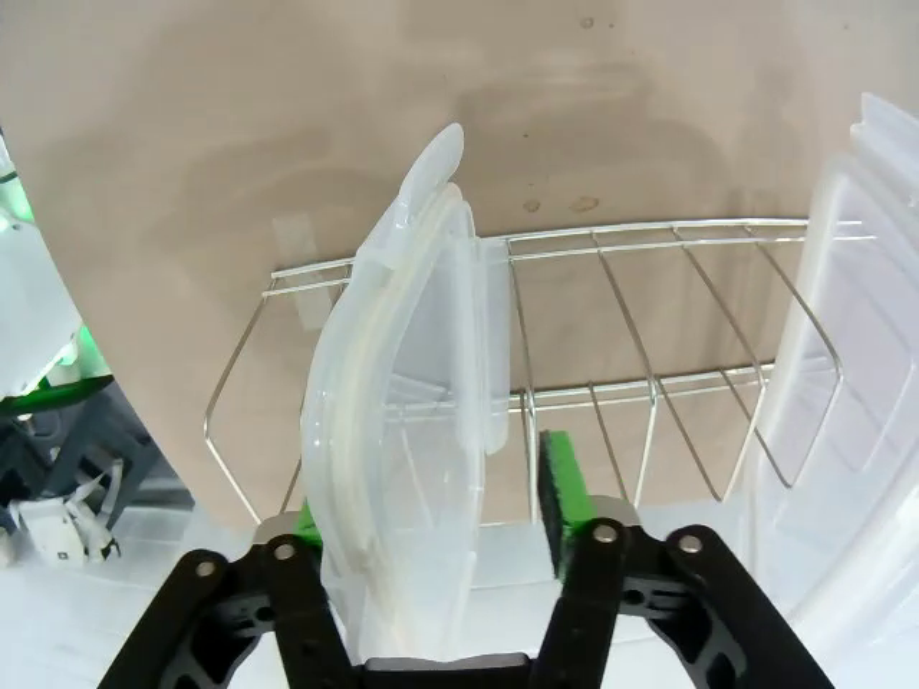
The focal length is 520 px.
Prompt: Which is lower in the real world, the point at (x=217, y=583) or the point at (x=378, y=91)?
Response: It's the point at (x=378, y=91).

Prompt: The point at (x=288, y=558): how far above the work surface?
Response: It's 15.8 cm up.

